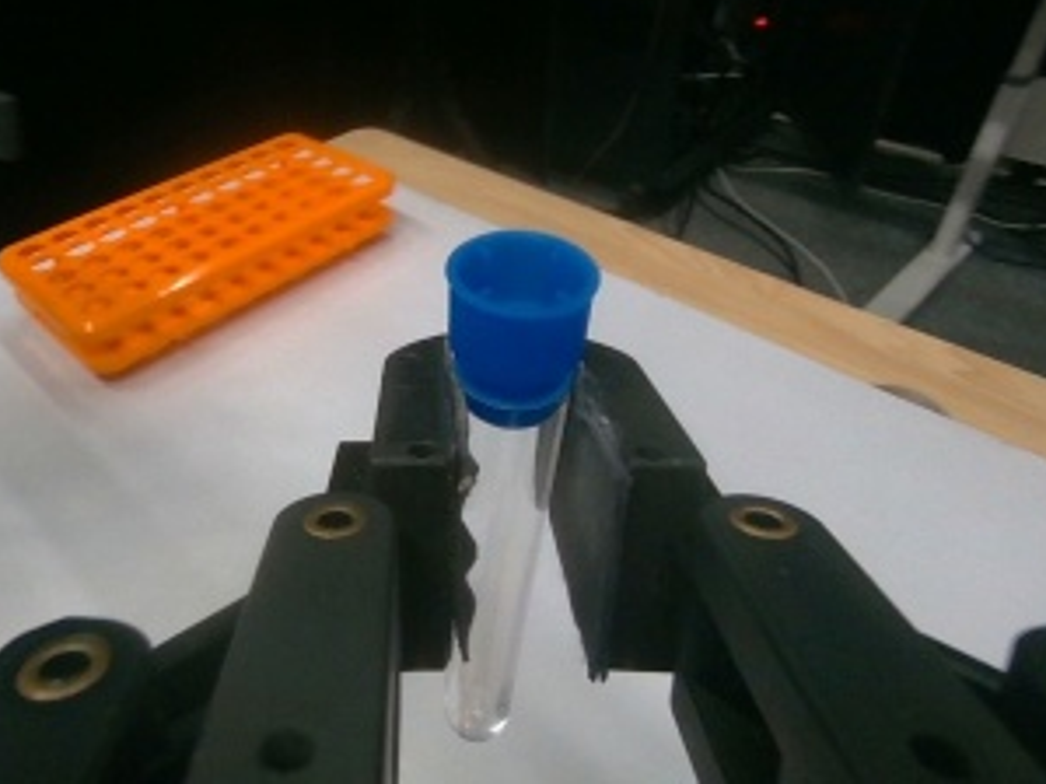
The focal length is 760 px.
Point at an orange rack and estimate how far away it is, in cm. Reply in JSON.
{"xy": [127, 278], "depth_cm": 44.9}
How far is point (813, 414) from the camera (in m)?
0.40
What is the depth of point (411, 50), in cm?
165.7
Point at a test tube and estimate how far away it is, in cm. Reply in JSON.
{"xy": [526, 278], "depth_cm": 7.3}
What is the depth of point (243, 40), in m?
1.31
